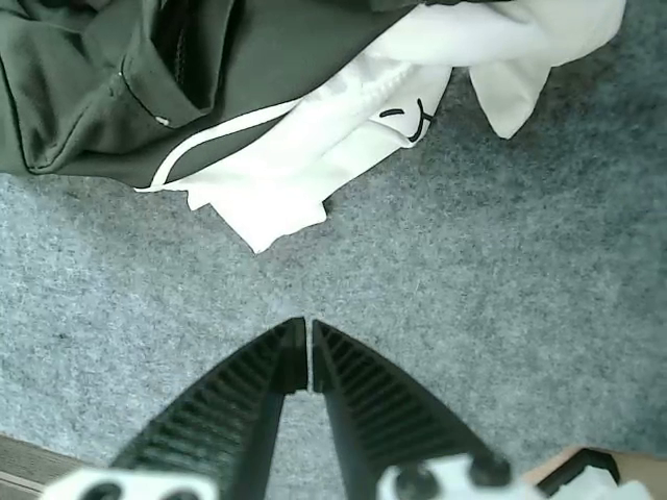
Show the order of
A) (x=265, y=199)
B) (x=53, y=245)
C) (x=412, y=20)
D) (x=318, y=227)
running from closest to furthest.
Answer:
(x=412, y=20) → (x=265, y=199) → (x=318, y=227) → (x=53, y=245)

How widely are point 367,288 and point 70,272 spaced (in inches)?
6.34

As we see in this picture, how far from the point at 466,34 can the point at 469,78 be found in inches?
1.75

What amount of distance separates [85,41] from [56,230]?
10.6 centimetres

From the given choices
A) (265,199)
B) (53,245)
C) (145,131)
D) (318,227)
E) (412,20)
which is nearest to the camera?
(412,20)

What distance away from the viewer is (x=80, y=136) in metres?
0.173

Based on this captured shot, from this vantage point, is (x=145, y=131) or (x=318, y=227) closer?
(x=145, y=131)

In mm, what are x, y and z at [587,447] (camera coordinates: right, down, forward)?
(120, 92, 222)

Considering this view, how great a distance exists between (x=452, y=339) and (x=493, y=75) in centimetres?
11.8

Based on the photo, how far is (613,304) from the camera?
0.682 feet

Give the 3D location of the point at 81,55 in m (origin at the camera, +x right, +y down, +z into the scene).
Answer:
(-0.097, -0.076, 0.184)

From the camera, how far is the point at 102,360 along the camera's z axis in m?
0.264

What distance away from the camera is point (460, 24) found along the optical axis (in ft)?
0.506

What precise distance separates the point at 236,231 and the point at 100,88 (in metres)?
0.077

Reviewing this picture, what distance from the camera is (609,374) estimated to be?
0.703ft

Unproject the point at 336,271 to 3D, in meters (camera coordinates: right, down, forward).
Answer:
(0.002, 0.010, 0.228)

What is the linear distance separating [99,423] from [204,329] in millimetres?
93

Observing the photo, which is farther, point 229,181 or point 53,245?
point 53,245

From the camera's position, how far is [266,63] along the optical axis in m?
0.170

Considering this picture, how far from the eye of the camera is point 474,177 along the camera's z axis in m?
0.207

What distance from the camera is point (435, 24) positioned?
0.507ft

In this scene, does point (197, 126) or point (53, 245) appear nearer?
point (197, 126)

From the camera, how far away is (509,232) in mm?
209
